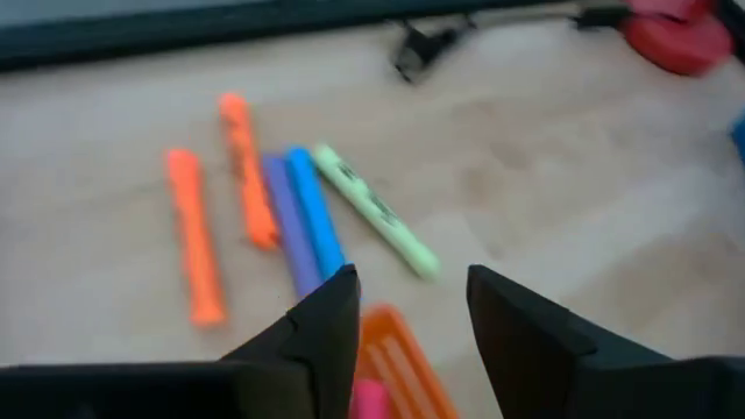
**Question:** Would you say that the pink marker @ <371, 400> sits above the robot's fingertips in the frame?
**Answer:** No.

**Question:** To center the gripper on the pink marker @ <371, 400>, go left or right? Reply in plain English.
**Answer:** Left for the pink marker @ <371, 400>.

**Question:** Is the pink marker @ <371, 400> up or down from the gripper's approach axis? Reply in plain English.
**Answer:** You'd move down.

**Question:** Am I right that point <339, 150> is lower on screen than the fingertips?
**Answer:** No.

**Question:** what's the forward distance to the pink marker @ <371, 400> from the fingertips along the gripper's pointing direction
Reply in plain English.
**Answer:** Estimated 6.2 cm.

